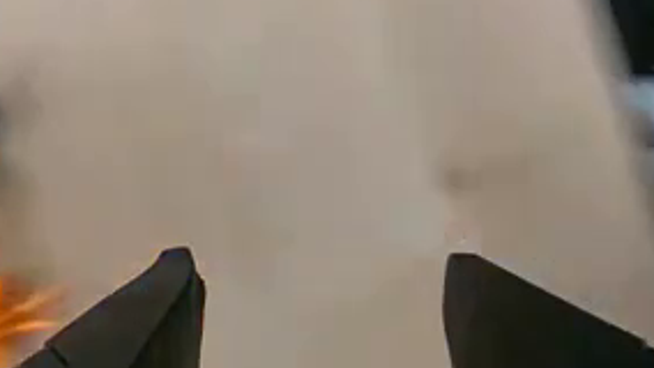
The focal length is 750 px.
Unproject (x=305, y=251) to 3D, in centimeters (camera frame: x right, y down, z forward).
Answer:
(-0.5, 1.5, 17.2)

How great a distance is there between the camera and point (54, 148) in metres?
0.151

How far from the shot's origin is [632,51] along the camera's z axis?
0.644 feet

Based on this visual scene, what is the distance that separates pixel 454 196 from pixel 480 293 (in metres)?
0.091

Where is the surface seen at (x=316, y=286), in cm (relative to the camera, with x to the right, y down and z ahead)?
(-0.3, 2.4, 17.3)

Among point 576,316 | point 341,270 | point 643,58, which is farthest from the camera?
point 643,58

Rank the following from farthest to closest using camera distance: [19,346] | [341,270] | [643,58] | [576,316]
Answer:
[643,58] → [341,270] → [19,346] → [576,316]

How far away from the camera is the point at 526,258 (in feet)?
0.628

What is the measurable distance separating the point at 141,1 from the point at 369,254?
7.7cm

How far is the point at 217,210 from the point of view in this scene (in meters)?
0.164

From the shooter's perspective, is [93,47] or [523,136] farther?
[523,136]

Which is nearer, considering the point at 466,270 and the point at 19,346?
the point at 466,270

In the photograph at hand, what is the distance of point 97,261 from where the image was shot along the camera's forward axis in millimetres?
156

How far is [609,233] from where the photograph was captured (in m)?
0.199

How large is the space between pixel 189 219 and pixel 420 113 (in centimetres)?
5.9

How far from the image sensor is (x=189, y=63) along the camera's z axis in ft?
0.521

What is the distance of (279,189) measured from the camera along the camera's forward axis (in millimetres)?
168

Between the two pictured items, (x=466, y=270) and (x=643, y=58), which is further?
(x=643, y=58)

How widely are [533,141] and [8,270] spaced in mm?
126

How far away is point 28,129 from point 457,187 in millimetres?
99

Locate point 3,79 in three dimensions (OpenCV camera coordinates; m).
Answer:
(-0.066, -0.021, 0.146)

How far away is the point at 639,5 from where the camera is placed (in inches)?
7.71

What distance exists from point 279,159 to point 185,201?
2.3cm
